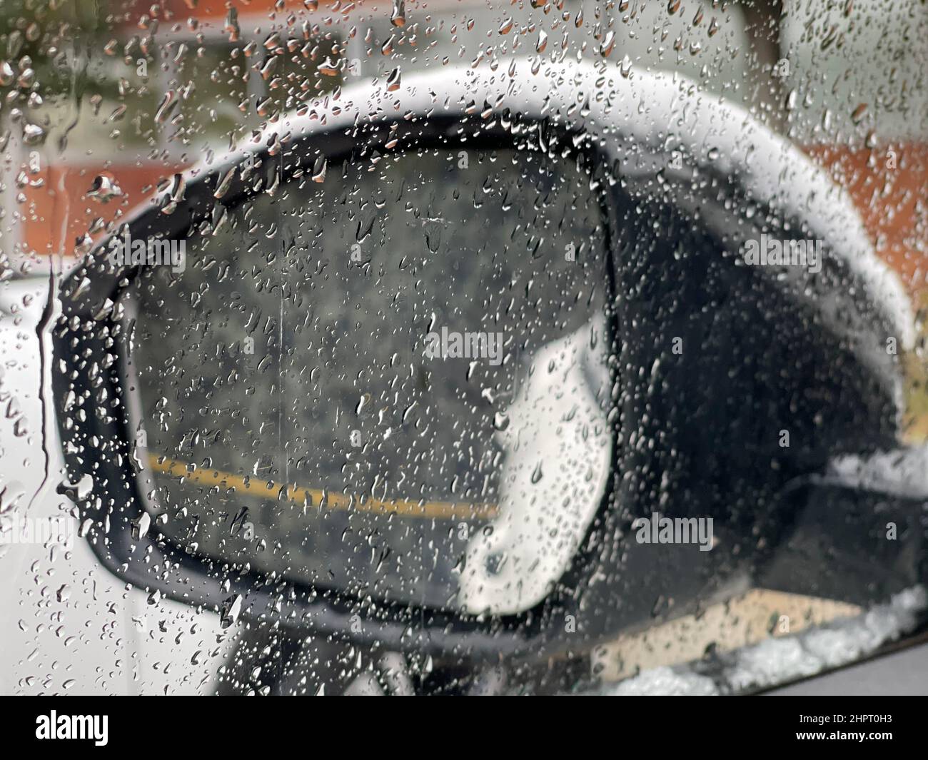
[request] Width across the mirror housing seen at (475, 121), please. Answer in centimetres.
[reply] 26 cm
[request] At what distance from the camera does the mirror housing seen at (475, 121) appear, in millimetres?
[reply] Somewhere near 423 mm.
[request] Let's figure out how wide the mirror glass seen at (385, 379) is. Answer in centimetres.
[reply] The mirror glass seen at (385, 379): about 16 cm.
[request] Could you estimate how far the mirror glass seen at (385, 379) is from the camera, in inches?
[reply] Approximately 17 in.
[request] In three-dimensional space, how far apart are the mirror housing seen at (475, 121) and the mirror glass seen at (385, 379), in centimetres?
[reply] About 9 cm apart.
